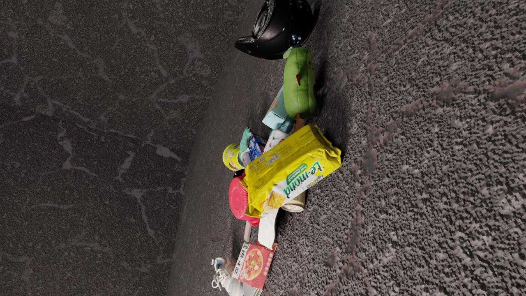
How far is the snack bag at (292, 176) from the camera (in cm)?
86.4
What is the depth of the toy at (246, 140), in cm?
138.0
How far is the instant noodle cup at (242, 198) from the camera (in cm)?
122.2
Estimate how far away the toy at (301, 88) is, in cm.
100.9
